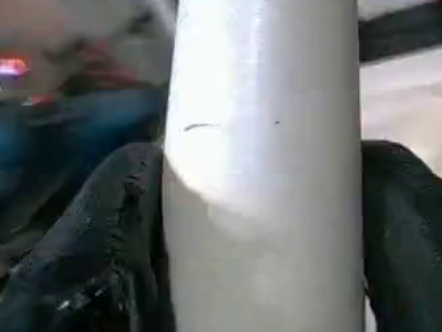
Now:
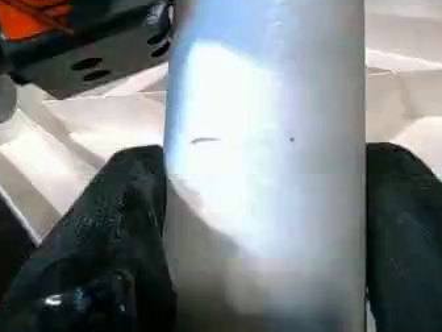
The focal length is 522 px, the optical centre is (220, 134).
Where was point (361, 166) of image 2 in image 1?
on the gripper
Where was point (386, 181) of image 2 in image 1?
on the gripper
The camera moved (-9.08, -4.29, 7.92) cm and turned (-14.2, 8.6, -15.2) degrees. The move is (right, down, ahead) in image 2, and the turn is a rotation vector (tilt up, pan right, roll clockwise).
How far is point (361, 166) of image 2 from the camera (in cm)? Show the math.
In image 1: it moves with the camera, so can't triangulate
Depth ≈ 9.3 cm
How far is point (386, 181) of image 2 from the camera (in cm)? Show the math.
In image 1: it moves with the camera, so can't triangulate
Depth ≈ 9.0 cm
